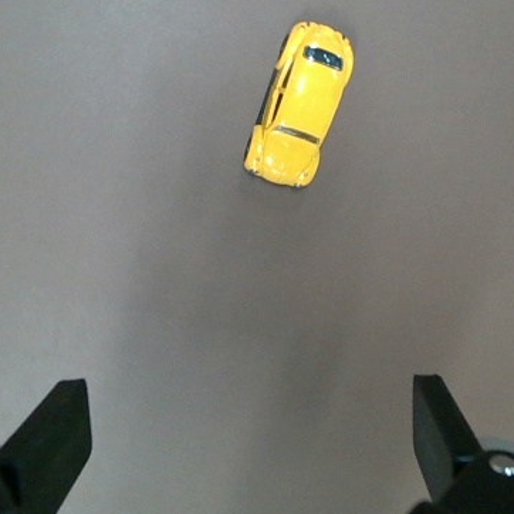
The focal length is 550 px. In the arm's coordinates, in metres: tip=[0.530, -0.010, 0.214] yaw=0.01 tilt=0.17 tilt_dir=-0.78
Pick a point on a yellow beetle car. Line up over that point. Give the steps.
Yellow beetle car: at (313, 70)
Spot straight below the gripper: (230, 196)
Offset right in the picture ≈ 0.052 m
Offset up in the picture ≈ 0.085 m
Picture right, in the arm's axes = (cos(yaw), sin(yaw)) = (cos(0.01), sin(0.01)) = (1.000, 0.010)
Picture up, in the arm's axes = (-sin(yaw), cos(yaw)) = (-0.010, 1.000)
Move = offset right * picture right + offset up * picture up = 0.052 * (1.000, 0.010) + 0.085 * (-0.010, 1.000) = (0.051, 0.086) m
New position = tip + move = (0.530, -0.010) + (0.051, 0.086) = (0.581, 0.076) m
Length of the move = sqrt(0.051^2 + 0.086^2) = 0.100 m
Lined up to begin with (within 0.02 m)? 0.100 >= 0.02, so no
